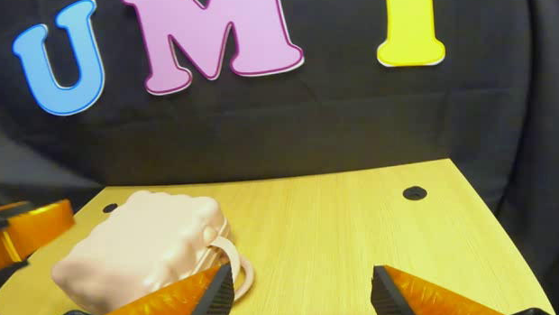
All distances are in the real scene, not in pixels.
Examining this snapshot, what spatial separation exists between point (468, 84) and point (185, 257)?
0.71 meters

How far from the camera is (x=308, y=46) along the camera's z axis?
54.1cm

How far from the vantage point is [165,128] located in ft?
2.19

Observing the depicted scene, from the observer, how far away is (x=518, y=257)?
337mm

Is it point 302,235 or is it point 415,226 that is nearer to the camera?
point 415,226

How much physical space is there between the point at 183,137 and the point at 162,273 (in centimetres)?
43.0

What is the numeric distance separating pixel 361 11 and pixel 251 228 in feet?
1.85

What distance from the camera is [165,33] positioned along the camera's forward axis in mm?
523

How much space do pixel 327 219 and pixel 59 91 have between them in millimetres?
774

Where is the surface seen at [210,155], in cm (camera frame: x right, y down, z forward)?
(-17.6, -0.4, 71.8)

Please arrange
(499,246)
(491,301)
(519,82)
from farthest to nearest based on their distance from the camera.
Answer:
(519,82) → (499,246) → (491,301)

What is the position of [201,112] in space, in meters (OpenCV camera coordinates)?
(-0.180, -0.116, 0.636)

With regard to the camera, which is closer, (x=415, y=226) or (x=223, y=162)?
(x=415, y=226)

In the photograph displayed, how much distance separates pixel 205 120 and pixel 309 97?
0.25 m

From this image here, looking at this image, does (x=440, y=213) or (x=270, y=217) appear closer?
(x=440, y=213)

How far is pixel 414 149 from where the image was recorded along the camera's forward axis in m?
0.67

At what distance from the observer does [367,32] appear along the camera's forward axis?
0.52 m

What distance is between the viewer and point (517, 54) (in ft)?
1.63

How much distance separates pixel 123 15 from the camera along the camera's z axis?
0.50 metres

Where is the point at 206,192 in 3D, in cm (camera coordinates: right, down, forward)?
(-20.0, 11.1, 77.1)

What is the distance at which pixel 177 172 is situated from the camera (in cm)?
76.3

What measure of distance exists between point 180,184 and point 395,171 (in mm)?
592

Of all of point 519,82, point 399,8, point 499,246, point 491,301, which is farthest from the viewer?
point 519,82
